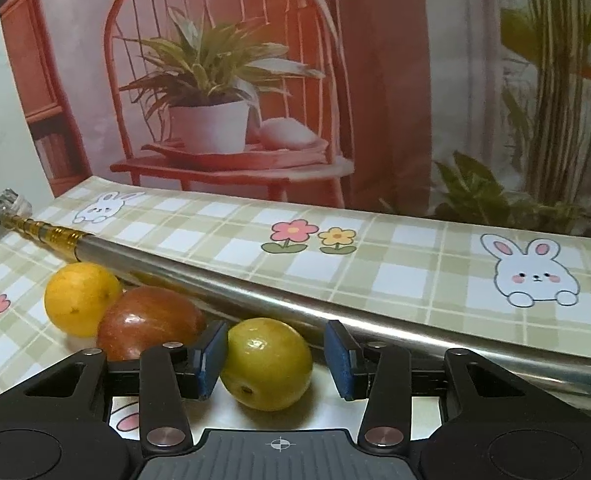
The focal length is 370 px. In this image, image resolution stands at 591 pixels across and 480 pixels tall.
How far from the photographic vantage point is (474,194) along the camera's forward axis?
0.48m

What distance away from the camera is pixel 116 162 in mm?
670

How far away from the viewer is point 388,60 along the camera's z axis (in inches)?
16.56

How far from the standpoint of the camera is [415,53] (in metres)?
0.40

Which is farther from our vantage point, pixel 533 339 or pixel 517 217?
pixel 517 217

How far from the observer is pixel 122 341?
163 mm

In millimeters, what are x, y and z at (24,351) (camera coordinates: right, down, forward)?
(-211, 88, 225)

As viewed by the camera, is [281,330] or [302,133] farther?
[302,133]

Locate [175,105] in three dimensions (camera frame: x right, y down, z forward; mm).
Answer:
(-194, -219, 557)

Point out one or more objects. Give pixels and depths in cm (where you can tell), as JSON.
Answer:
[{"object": "checkered tablecloth", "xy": [417, 251], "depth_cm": 28.0}, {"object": "yellow-green fruit", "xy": [265, 365], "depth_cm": 16.1}, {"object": "steel pole", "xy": [392, 326], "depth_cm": 18.4}, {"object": "metal pole", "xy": [343, 315]}]

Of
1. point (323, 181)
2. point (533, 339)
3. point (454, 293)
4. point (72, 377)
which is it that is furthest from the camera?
point (323, 181)

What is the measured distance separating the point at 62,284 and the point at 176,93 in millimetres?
426

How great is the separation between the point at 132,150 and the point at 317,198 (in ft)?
1.20

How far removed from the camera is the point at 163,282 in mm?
252

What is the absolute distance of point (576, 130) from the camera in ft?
1.21

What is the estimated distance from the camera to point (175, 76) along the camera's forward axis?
524 mm

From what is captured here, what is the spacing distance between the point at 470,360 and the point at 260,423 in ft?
0.40

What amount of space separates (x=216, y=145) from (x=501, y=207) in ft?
1.46
